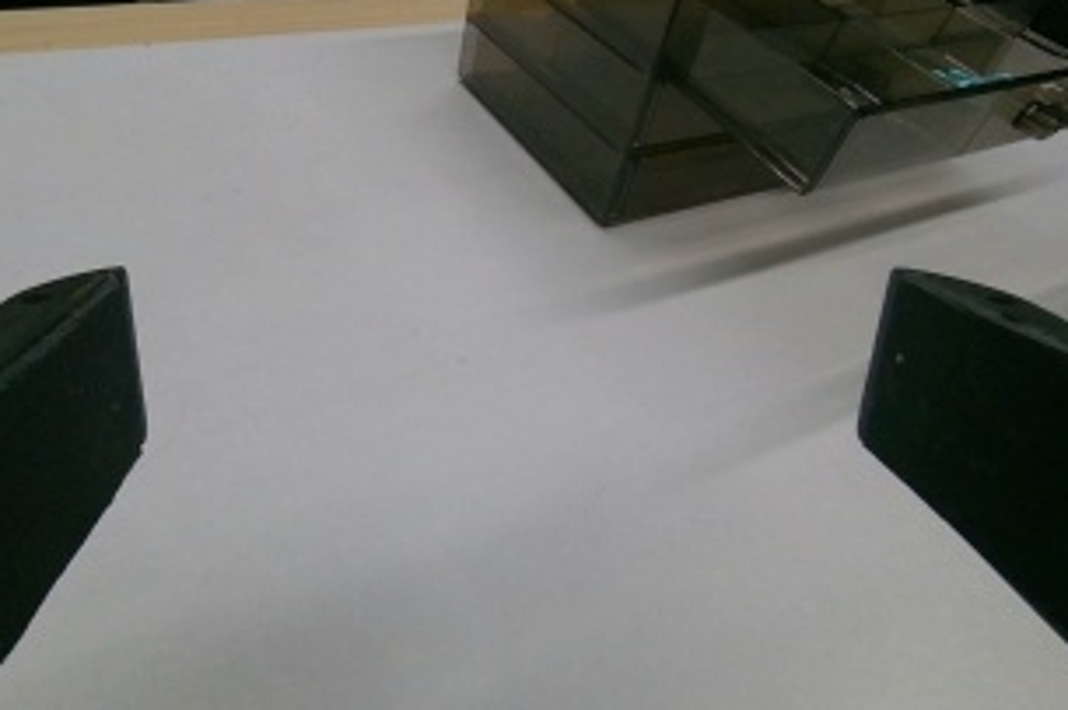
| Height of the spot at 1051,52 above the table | 7.6cm |
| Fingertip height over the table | 11.2cm |
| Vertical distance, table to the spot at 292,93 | 0.0cm |
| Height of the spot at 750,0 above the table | 9.4cm |
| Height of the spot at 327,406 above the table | 0.0cm |
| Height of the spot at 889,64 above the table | 6.7cm |
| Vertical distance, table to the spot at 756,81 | 8.7cm |
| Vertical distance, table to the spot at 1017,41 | 7.5cm |
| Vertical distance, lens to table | 18.6cm |
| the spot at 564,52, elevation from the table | 5.4cm |
